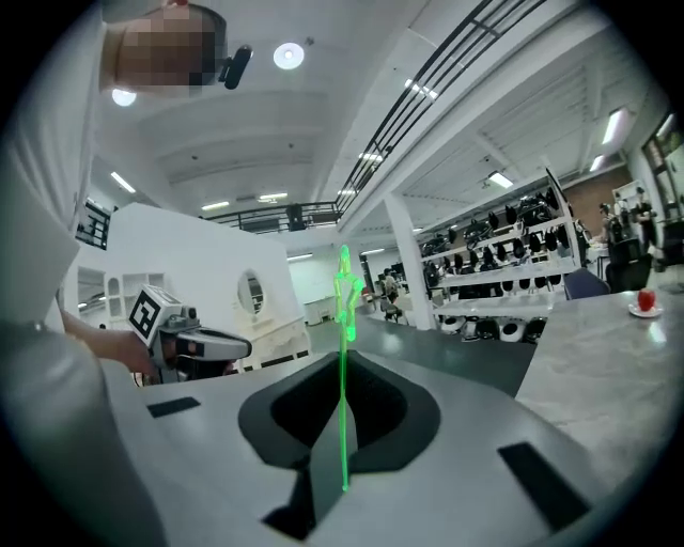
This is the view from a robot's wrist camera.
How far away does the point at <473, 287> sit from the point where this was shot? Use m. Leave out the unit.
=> 2.347
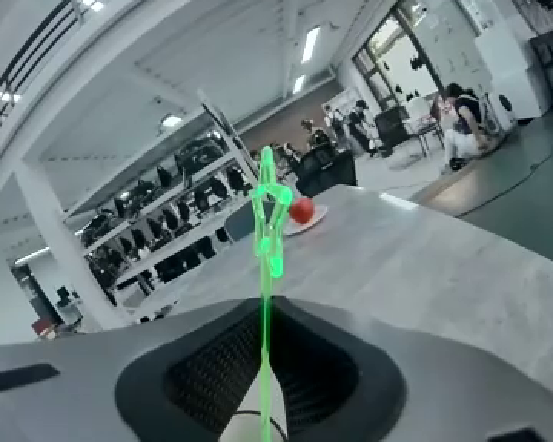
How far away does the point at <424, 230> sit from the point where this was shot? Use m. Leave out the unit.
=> 0.344
